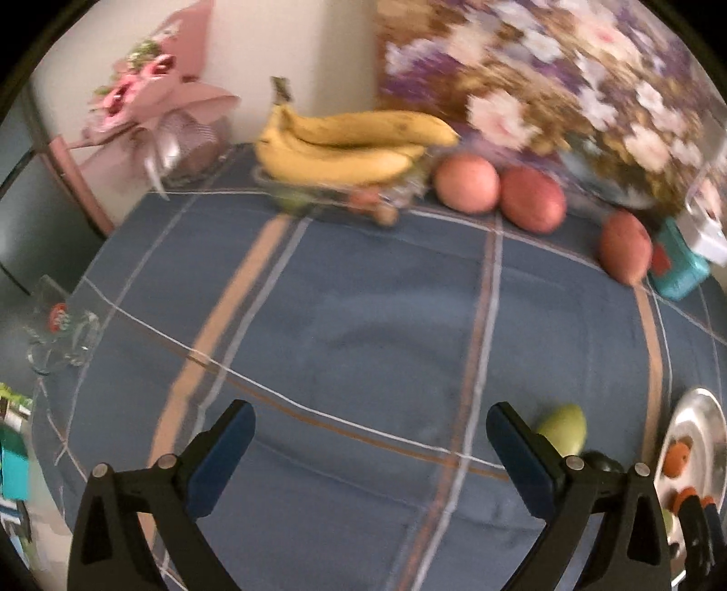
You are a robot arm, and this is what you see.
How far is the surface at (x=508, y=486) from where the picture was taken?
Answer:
approximately 15.4 cm
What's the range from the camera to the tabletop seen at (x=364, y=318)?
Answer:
approximately 22.6 cm
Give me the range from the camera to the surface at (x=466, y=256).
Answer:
approximately 24.8 cm
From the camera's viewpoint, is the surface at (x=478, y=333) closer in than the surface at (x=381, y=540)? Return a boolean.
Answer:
false
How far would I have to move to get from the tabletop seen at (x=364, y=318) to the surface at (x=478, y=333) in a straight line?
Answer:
approximately 9.3 cm
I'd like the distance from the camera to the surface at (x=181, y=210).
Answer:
approximately 34.1 cm
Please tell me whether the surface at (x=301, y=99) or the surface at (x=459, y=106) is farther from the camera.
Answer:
the surface at (x=301, y=99)
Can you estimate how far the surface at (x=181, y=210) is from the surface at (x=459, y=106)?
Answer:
approximately 41.6 cm
